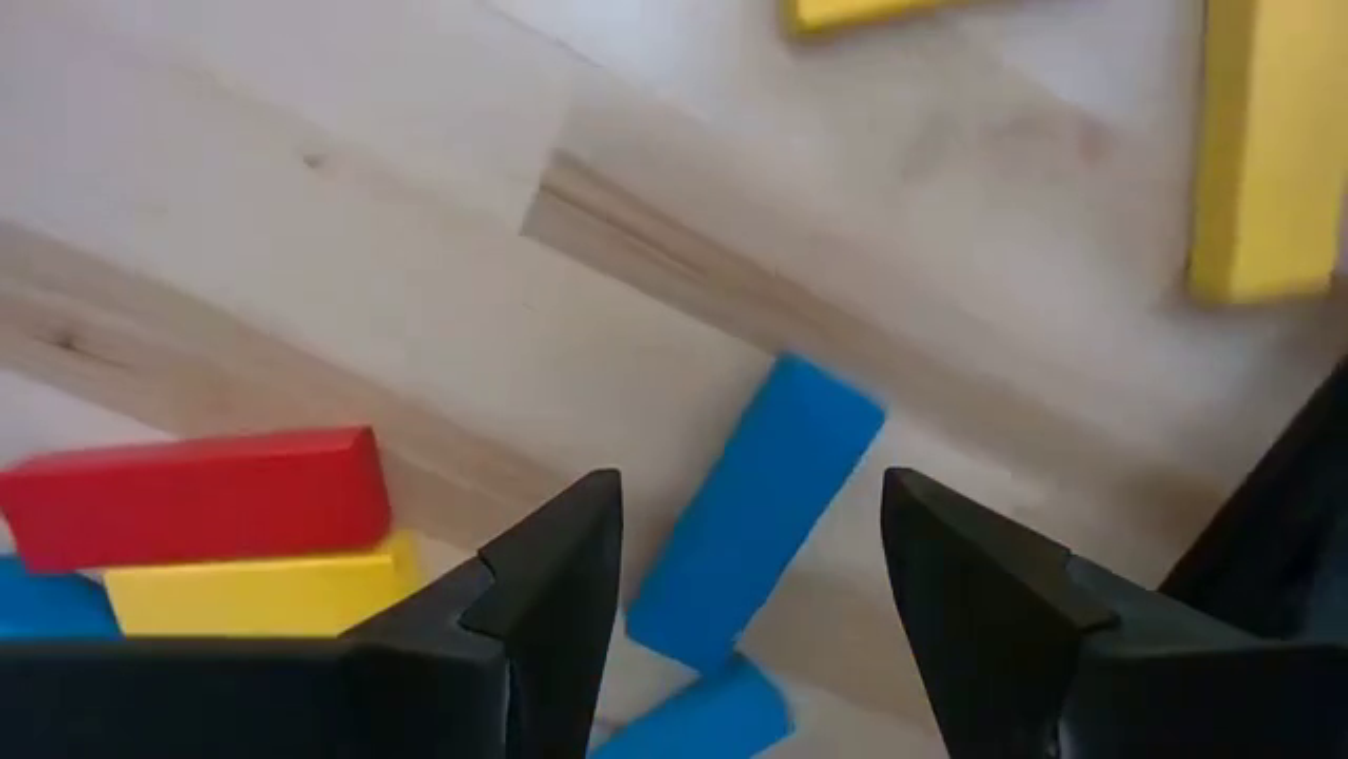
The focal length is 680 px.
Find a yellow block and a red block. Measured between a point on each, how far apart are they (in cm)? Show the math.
Yellow block: at (266, 595), depth ≈ 17.7 cm
Red block: at (201, 500), depth ≈ 16.8 cm
Offset in the image plane ≈ 2.9 cm
Depth offset = 17.7 − 16.8 = 0.9 cm
Distance = √(offset in the image plane² + depth offset²) = √(2.9² + 0.9²) = 3.0 cm
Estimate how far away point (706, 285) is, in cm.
16.9
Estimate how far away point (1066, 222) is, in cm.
16.5
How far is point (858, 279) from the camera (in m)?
0.169
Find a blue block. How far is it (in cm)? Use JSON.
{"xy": [750, 509], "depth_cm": 17.7}
